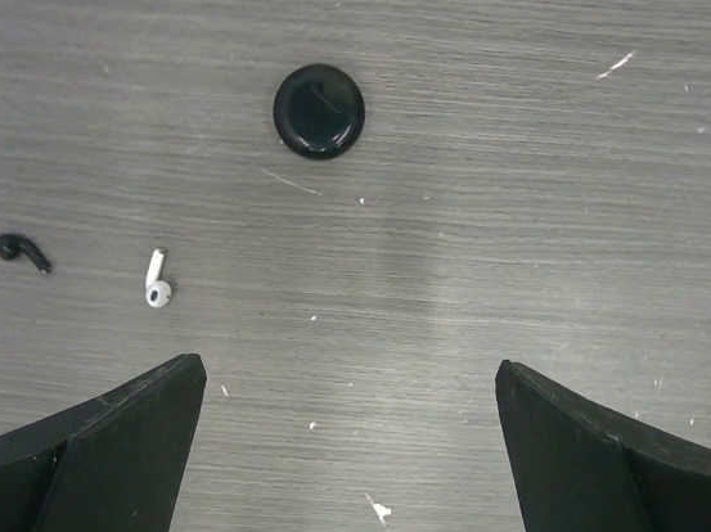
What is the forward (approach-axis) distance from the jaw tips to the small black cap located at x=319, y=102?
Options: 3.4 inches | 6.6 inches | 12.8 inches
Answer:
6.6 inches
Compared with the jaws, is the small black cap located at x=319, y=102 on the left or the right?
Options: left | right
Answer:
left
